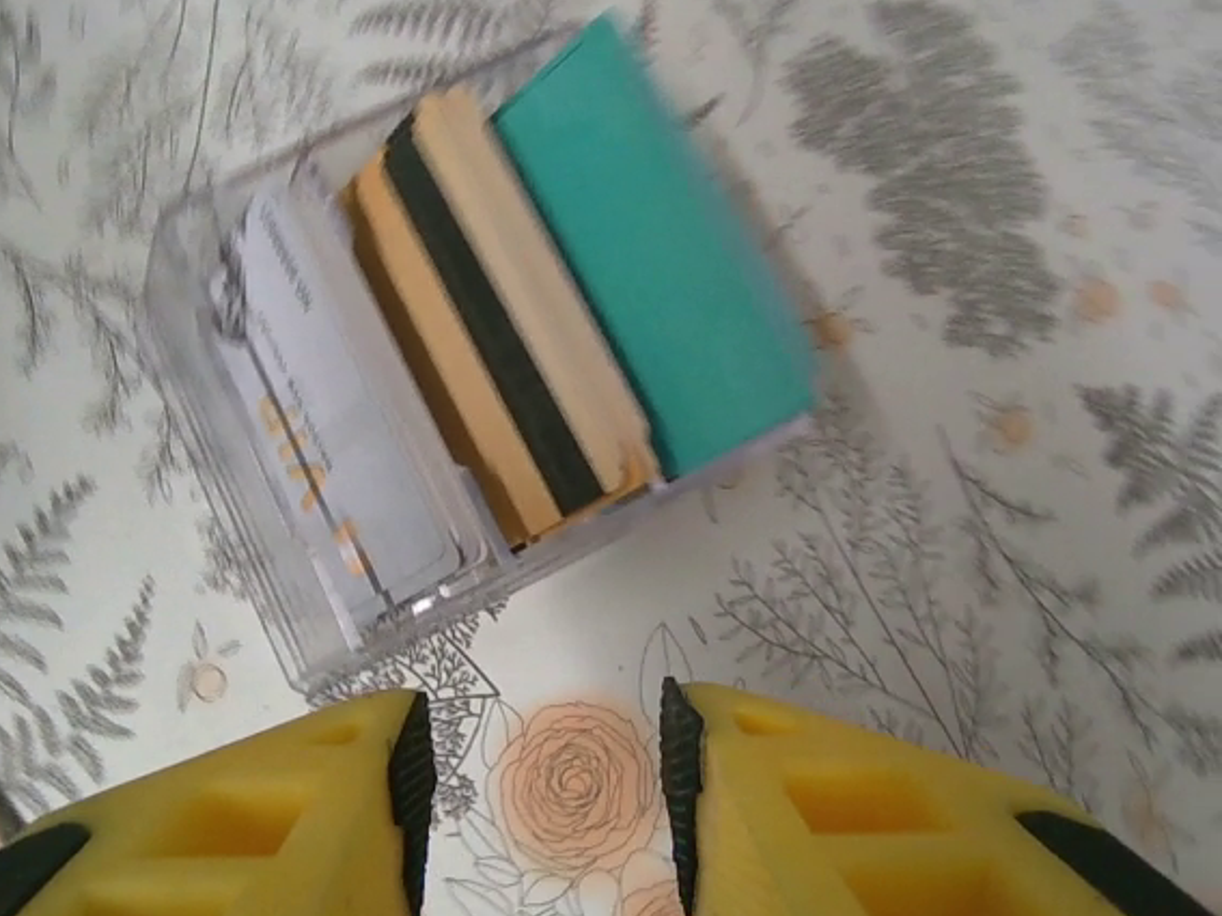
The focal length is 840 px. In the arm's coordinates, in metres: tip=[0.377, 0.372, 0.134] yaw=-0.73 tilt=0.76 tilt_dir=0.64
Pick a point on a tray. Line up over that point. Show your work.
Tray: at (360, 645)
Spot straight below the gripper: (453, 696)
Gap right in the picture: about -0.022 m
Gap up in the picture: about 0.011 m
Picture right, in the arm's axes = (cos(yaw), sin(yaw)) = (cos(-0.73), sin(-0.73)) = (0.745, -0.667)
Picture up, in the arm's axes = (-sin(yaw), cos(yaw)) = (0.667, 0.745)
Move = gap right * picture right + gap up * picture up = -0.022 * (0.745, -0.667) + 0.011 * (0.667, 0.745) = (-0.009, 0.023) m
New position = tip + move = (0.377, 0.372) + (-0.009, 0.023) = (0.368, 0.395) m
Length of the move = sqrt((-0.009)^2 + 0.023^2) = 0.025 m
Lined up before moving (within 0.02 m)? 0.025 >= 0.02, so no
